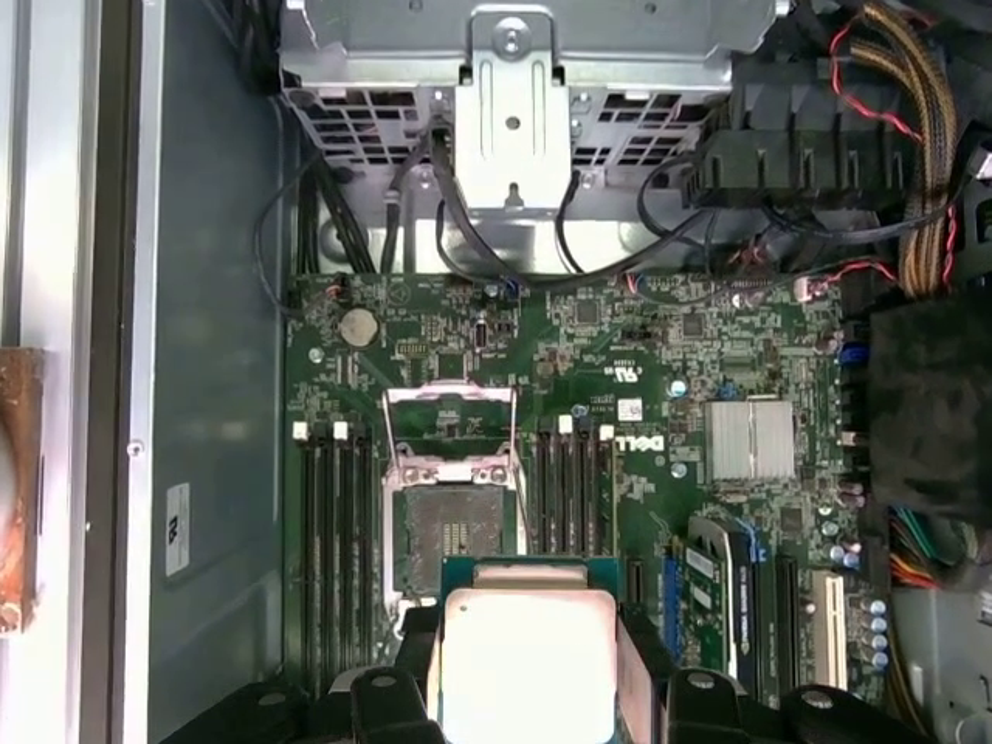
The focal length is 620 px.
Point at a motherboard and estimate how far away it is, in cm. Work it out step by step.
Position in the image: (645, 419)
Edge pixels: (284, 489), (857, 489)
Span in pixels = 857 - 284 = 573 px
Real span: about 30.5 cm
Distance from the camera = focal length * real span / span in pixels = 620 * 30.5 / 573 = 33.0 cm
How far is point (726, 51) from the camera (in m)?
0.259
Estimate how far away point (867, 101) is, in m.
0.261
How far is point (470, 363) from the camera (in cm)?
33.2
